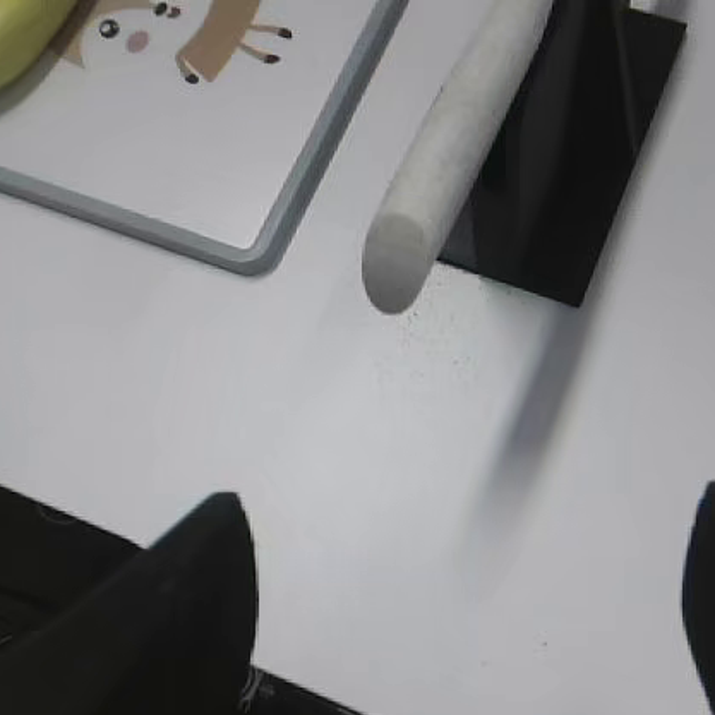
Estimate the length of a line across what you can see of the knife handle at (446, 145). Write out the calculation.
Real span ≈ 2.0 cm
Edge pixels: (416, 131), (483, 163)
Span in pixels = √((483 - 416)² + (163 - 131)²) = 74 px
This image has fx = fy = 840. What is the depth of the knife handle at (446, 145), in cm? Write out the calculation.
Distance = focal length × real span / span in pixels = 840 × 2.0 / 74 = 22.7 cm
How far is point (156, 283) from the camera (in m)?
0.378
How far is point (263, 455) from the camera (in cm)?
35.2
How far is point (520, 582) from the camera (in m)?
0.333
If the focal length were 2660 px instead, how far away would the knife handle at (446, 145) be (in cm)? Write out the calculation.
Distance = focal length × real span / span in pixels = 2660 × 2.0 / 74 = 71.9 cm
